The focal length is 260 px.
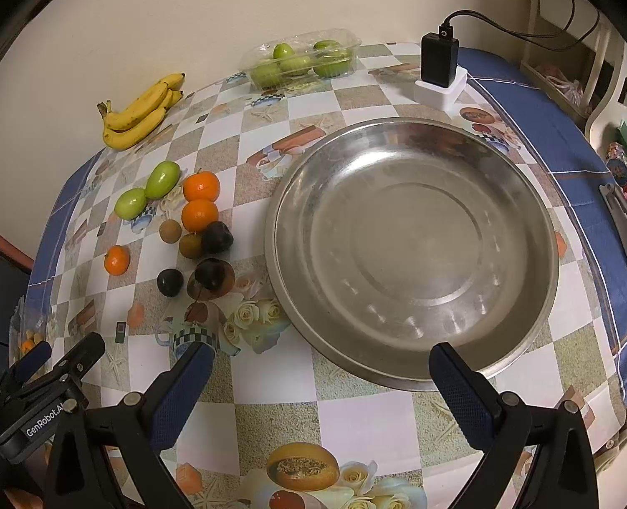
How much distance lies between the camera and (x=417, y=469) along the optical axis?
113mm

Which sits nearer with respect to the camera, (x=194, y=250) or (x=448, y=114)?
(x=194, y=250)

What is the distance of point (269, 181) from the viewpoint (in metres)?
0.250

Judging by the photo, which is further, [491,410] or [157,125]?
[157,125]

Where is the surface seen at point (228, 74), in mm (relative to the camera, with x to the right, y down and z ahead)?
(-178, -379, 415)

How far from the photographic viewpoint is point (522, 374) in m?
0.126

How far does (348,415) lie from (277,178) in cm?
21.9

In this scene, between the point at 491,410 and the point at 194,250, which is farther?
the point at 194,250

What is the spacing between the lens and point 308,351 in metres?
0.173

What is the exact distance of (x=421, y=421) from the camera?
133 mm

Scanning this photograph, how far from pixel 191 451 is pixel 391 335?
0.628 ft

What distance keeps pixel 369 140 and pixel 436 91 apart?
0.131 metres

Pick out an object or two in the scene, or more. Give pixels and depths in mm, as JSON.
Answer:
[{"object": "bare metal plate", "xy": [412, 239], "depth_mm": 192}]

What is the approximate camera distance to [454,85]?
0.236 m

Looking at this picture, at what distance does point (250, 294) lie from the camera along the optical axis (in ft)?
0.659

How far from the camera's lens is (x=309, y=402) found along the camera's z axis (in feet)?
0.511

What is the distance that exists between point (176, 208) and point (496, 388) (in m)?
0.356

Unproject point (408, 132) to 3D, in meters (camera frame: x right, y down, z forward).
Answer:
(0.090, -0.119, 0.214)
